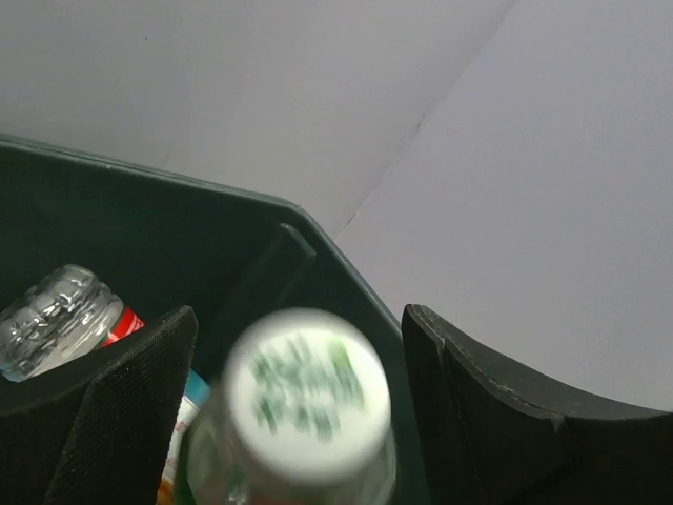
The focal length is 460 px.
Operator: Quick one: the point at (436,107) or the point at (43,192), which is farther out from the camera?
Robot: the point at (436,107)
Operator: Quick one: the point at (664,95) or the point at (135,377), which is farther out from the camera?
Robot: the point at (664,95)
Operator: Quick one: the point at (496,197) or the point at (492,476), which is farther out from the camera?
Robot: the point at (496,197)
